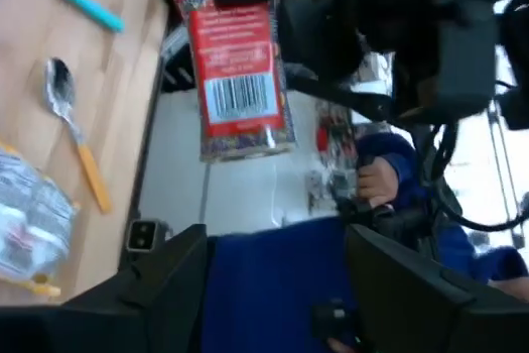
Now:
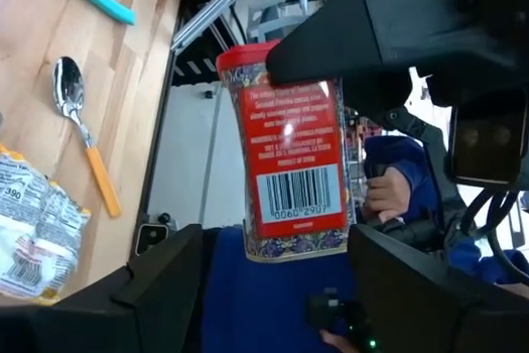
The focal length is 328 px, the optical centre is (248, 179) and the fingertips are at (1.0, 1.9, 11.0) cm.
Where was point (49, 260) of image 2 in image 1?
[40, 246]
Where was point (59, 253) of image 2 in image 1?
[50, 240]
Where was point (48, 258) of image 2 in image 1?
[39, 244]
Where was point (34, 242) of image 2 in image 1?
[26, 228]
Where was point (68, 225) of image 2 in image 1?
[58, 215]
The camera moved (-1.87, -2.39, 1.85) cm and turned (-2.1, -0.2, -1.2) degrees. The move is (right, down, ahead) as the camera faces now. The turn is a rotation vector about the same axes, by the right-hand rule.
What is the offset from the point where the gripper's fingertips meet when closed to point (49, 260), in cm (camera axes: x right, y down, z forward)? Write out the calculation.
In image 1: (40, 246)
Lens distortion: small
With the camera's turn undone = (40, 246) rotated by (2.1, 0.2, 1.2) degrees = (42, 229)
Shift in y = 229 - 260 = -31 px
Pixels from centre = 229 - 179 = 50 px
Depth = (focal length * move down - pixels from centre * move ahead) / shift = (328 * (-2.39) - 50 * 1.85) / (-31) = (-783.92 - 92.5) / (-31) = -876.42 / (-31) = 28.3 cm
Right of the camera ~ -17.4 cm
Down from the camera ~ 7.1 cm
Offset = (right, down, depth) - fingertips = (-17.4, 7.1, 28.3) - (1.0, 1.9, 11.0) = (-18.4, 5.2, 17.3) cm
Would closing now pinch that exact spot? no
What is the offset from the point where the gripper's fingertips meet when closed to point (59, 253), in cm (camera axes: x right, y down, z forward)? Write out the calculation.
In image 1: (50, 240)
Lens distortion: small
With the camera's turn undone = (50, 240) rotated by (2.1, 0.2, 1.2) degrees = (52, 223)
Shift in y = 223 - 253 = -30 px
Pixels from centre = 223 - 179 = 44 px
Depth = (focal length * move down - pixels from centre * move ahead) / shift = (328 * (-2.39) - 44 * 1.85) / (-30) = (-783.92 - 81.4) / (-30) = -865.32 / (-30) = 28.8 cm
Right of the camera ~ -16.8 cm
Down from the camera ~ 6.6 cm
Offset = (right, down, depth) - fingertips = (-16.8, 6.6, 28.8) - (1.0, 1.9, 11.0) = (-17.8, 4.7, 17.8) cm
Would closing now pinch that exact spot? no
